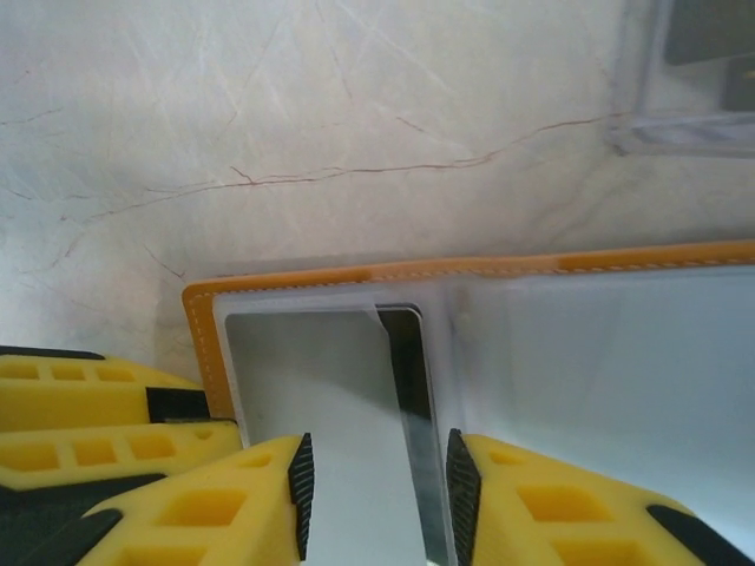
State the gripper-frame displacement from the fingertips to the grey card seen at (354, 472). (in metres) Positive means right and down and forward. [-0.006, +0.026, +0.020]
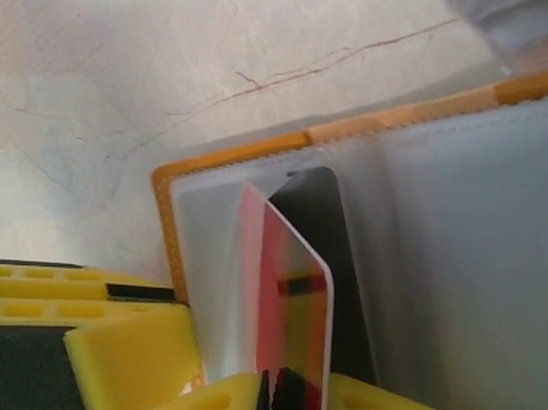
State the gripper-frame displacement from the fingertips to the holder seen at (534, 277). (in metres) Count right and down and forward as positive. [+0.036, -0.026, -0.001]
